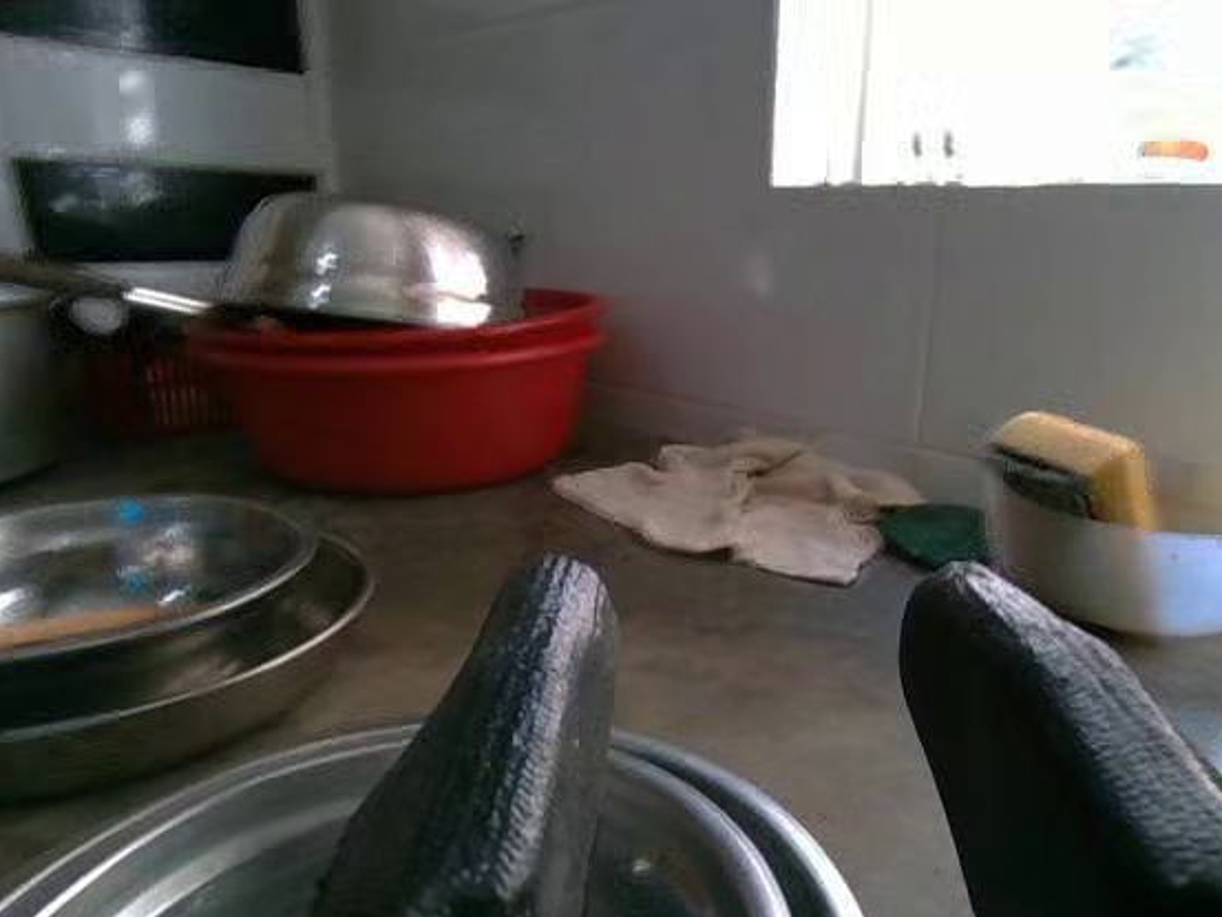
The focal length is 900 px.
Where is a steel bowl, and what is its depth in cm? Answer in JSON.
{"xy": [328, 255], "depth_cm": 56.8}
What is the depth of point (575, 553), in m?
0.49
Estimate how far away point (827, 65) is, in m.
0.65
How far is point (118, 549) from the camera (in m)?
0.37
